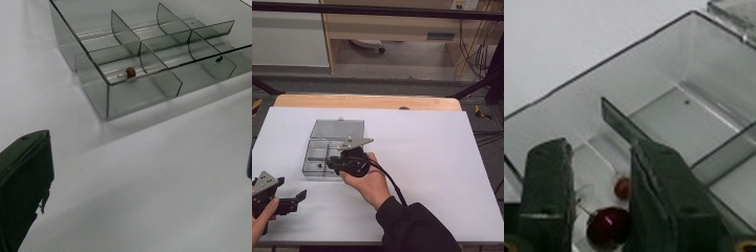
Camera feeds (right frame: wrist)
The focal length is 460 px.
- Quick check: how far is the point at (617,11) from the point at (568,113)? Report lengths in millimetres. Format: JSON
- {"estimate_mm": 126}
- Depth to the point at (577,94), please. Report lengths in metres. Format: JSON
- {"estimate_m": 0.214}
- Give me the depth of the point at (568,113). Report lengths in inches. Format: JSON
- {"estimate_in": 8.6}
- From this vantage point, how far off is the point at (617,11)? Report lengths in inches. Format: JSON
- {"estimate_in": 12.6}
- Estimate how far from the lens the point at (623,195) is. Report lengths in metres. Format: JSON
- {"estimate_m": 0.214}
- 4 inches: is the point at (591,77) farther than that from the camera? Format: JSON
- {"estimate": true}
